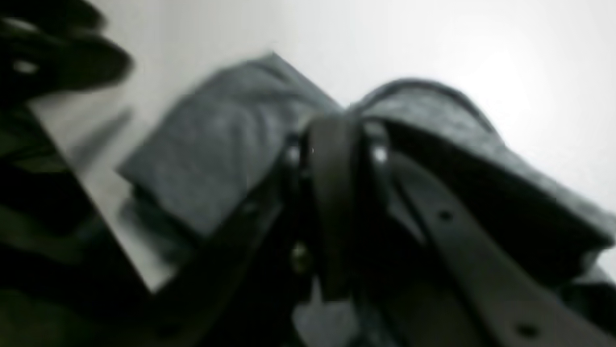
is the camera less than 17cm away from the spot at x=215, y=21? No.
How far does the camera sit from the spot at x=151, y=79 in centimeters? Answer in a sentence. Its depth is about 36.2cm.
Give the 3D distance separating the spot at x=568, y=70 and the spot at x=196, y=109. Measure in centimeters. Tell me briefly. About 24.6cm apart.
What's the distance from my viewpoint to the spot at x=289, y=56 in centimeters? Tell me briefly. Estimated at 33.6cm.
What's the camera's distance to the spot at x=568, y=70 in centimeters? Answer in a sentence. The camera is 27.0cm from the spot at x=568, y=70.
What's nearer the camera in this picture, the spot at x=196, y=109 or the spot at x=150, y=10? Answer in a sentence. The closer one is the spot at x=196, y=109.
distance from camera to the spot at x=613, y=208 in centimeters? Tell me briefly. Roughly 23.1cm.
